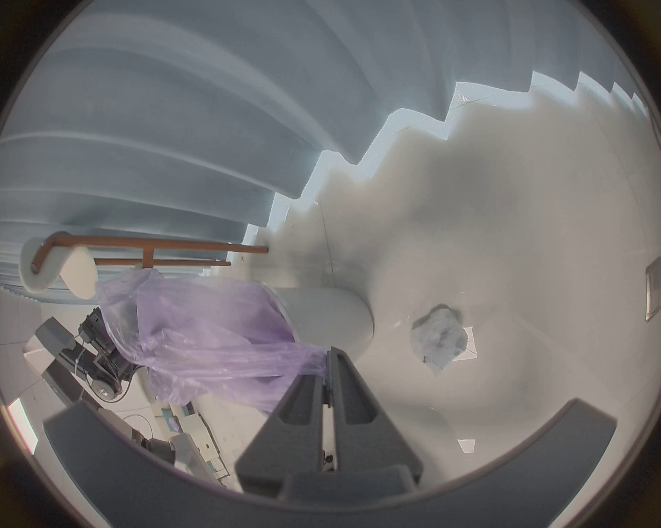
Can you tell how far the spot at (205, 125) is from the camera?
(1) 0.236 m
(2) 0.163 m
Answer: (1)
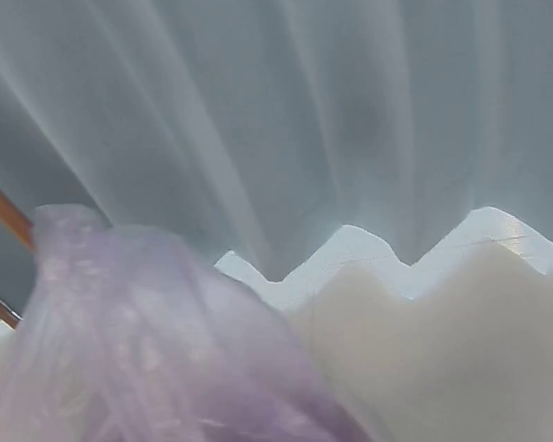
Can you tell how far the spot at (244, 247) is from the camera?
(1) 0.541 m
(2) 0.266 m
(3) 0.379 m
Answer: (1)
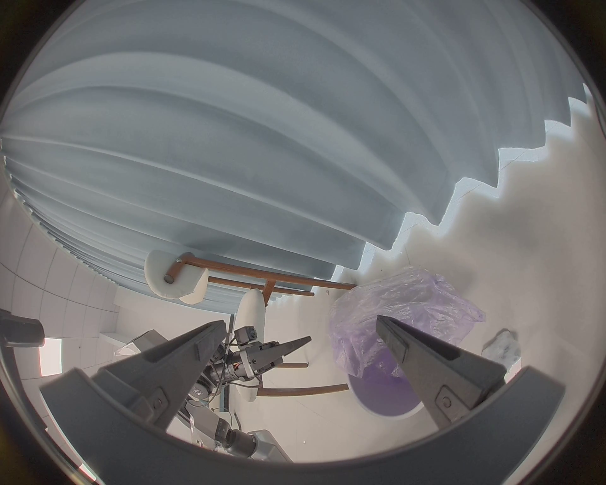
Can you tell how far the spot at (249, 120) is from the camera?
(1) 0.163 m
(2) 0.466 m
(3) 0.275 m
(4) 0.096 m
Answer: (3)
